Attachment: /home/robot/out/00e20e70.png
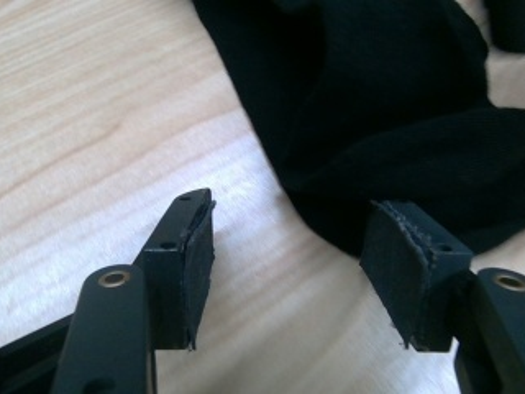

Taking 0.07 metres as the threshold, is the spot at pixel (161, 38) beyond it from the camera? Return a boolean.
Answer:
True
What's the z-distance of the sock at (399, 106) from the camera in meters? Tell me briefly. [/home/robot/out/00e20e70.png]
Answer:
0.103 metres, roughly.
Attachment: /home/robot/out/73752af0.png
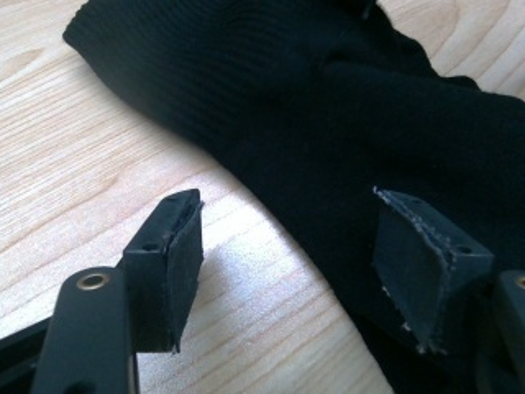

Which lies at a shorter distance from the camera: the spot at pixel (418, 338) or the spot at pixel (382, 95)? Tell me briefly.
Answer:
That's the spot at pixel (418, 338).
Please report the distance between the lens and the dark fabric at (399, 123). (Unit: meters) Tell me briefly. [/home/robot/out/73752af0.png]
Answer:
Estimated at 0.103 metres.
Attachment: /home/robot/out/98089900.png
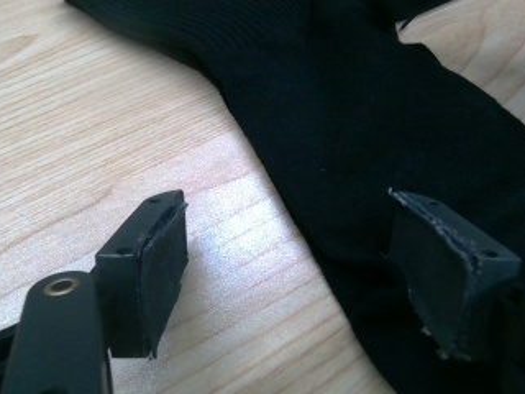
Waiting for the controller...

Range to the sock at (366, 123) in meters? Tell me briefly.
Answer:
I'd say 0.116 metres.
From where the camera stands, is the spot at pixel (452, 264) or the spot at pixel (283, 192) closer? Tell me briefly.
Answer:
The spot at pixel (452, 264), by the look of it.
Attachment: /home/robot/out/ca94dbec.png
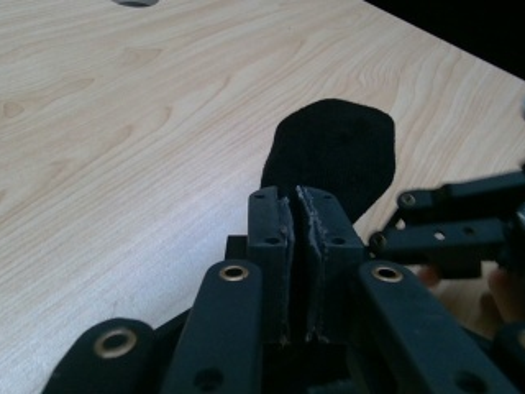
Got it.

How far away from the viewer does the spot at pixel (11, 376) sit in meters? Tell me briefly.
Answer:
I'd say 0.137 metres.
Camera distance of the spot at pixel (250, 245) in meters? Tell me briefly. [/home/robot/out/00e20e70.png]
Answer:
Depth: 0.111 metres.
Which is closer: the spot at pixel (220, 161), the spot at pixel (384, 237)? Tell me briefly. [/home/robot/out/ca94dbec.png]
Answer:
the spot at pixel (384, 237)
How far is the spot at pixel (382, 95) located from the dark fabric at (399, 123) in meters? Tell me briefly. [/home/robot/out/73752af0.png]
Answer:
That's roughly 0.009 metres.
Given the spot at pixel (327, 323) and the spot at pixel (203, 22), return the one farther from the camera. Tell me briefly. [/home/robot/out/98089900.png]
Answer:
The spot at pixel (203, 22) is further away.
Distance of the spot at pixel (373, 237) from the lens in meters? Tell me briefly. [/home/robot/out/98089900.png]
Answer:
Somewhere near 0.096 metres.
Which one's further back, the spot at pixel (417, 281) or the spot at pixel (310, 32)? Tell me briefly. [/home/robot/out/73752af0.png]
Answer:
The spot at pixel (310, 32) lies farther out.
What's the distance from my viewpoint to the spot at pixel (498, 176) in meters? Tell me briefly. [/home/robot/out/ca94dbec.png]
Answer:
Around 0.136 metres.
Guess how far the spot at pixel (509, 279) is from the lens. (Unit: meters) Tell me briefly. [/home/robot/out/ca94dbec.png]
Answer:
Close to 0.148 metres.
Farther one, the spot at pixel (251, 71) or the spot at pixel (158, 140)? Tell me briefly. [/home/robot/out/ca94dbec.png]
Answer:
The spot at pixel (251, 71) is more distant.
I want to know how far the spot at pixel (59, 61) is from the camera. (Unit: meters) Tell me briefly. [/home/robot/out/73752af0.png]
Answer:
Somewhere near 0.164 metres.
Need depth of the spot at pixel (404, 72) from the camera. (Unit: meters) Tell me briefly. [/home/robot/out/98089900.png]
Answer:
Depth: 0.130 metres.
